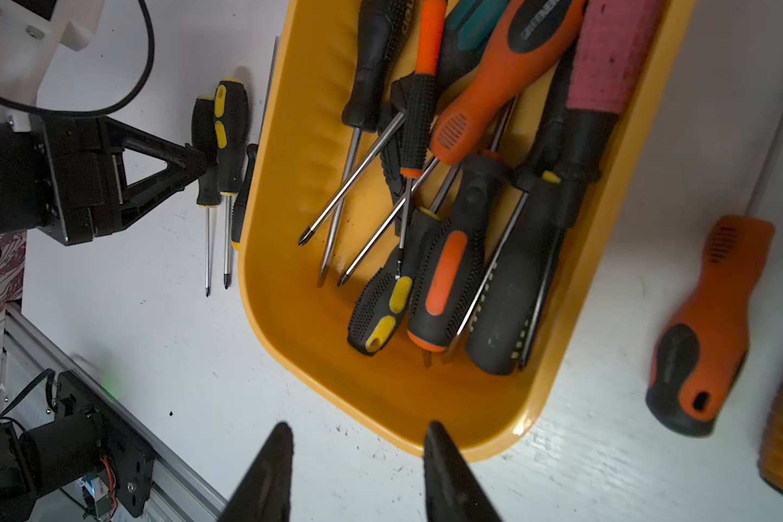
To get to the mustard-yellow plastic storage box at (327, 338) in this view, which way must the orange-handled screwdriver at (710, 315) slide, left or right? -> left
Does the mustard-yellow plastic storage box at (327, 338) have to move farther from or closer to the camera to get to the orange-handled screwdriver at (710, 315)? -> closer
